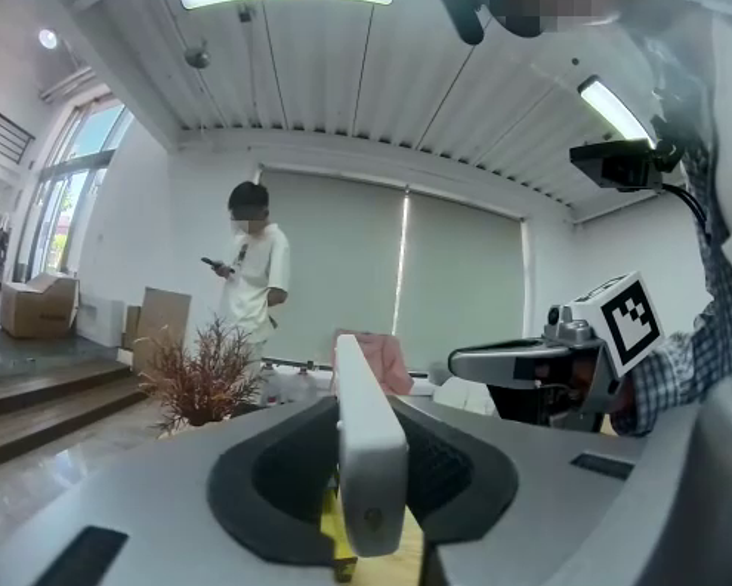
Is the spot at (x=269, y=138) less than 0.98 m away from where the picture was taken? nope
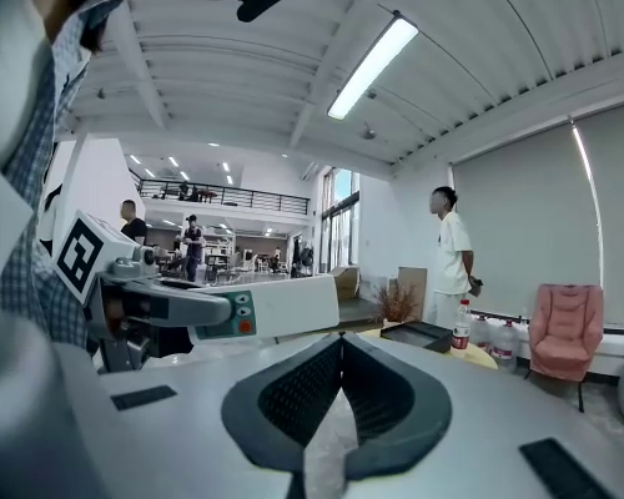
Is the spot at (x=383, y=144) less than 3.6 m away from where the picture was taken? yep
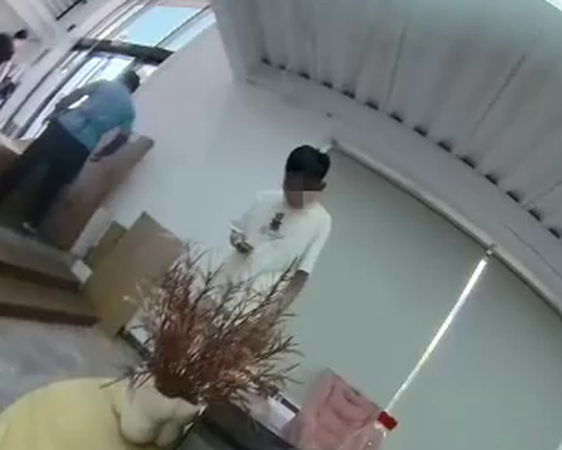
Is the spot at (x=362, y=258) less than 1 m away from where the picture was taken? nope
